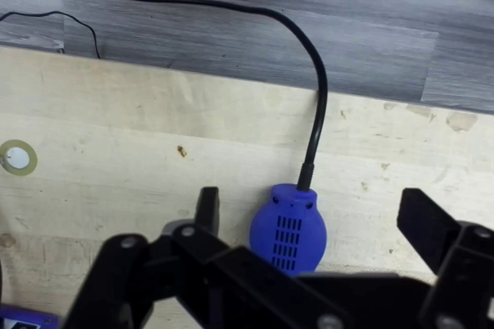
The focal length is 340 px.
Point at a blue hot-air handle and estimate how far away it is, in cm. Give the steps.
Location: (288, 229)
Opposite edges: (261, 208), (325, 248)
Apparent span = sqrt((325 - 261)^2 + (248 - 208)^2) = 75 px
Real span: about 5.3 cm
Depth = focal length * real span / apparent span = 340 * 5.3 / 75 = 24.0 cm
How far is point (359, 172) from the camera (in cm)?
25.8
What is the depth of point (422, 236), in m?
0.138
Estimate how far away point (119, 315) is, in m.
0.079
